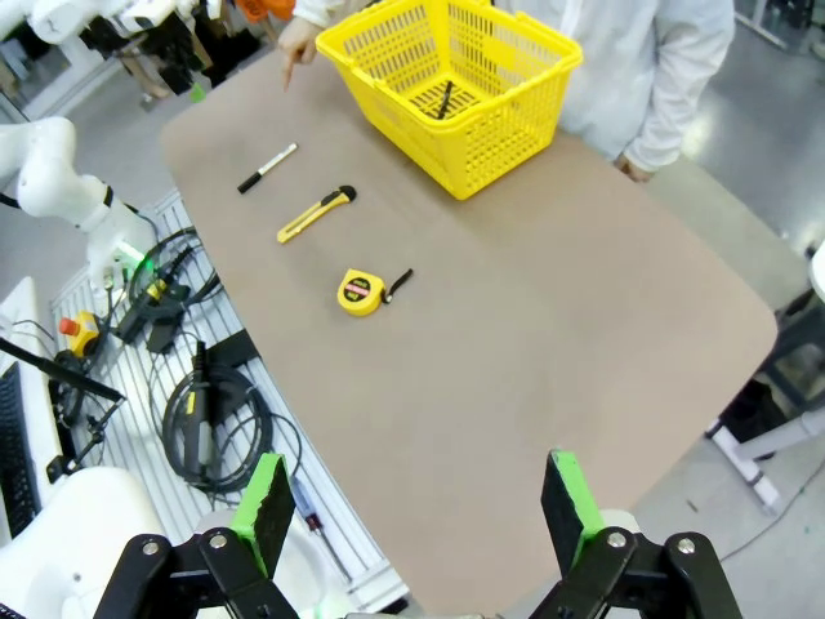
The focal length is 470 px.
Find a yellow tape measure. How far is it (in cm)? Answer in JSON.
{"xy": [361, 290], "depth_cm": 62.4}
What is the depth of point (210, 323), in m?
0.86
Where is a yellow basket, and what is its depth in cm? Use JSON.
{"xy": [517, 96], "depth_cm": 51.0}
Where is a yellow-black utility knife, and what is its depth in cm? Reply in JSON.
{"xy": [317, 213], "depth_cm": 71.5}
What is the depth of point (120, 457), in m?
0.78
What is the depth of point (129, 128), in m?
2.73
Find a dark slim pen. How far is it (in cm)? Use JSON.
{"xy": [446, 96], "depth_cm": 77.6}
